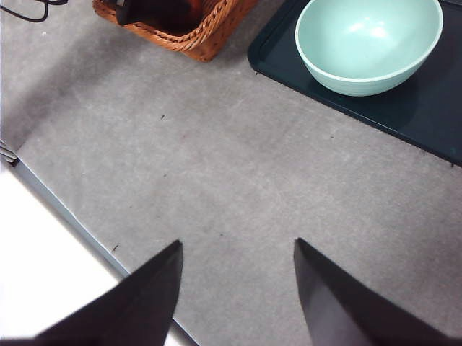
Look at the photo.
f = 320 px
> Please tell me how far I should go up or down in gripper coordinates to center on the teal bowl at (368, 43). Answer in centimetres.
up by 7.4
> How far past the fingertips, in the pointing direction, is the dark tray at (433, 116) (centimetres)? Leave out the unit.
18.9
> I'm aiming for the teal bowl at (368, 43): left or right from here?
right
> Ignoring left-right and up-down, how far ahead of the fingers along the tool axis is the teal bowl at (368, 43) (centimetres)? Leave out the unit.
26.2
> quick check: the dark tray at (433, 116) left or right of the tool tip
right
